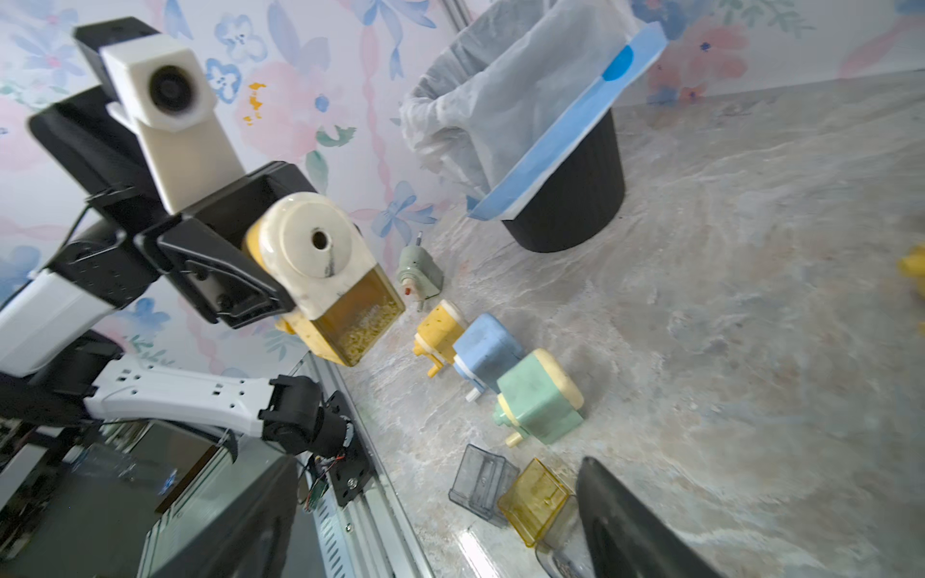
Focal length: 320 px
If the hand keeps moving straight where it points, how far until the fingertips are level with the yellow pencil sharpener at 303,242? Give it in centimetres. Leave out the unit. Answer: 8.4
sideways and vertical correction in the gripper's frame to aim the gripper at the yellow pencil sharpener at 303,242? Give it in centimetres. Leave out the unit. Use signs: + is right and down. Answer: [-6.7, -3.8]
